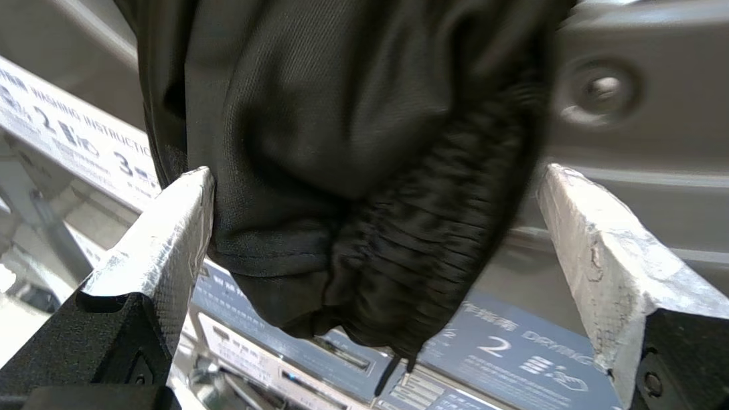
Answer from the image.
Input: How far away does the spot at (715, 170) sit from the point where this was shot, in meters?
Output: 0.140 meters, roughly.
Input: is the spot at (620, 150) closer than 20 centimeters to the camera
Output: yes
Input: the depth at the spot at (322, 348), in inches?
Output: It's about 11.8 inches away.
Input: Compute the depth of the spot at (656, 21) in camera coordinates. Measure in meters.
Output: Maybe 0.122 meters.
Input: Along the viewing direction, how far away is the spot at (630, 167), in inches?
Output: Roughly 5.9 inches.
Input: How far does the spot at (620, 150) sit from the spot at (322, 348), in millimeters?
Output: Approximately 222 millimeters.
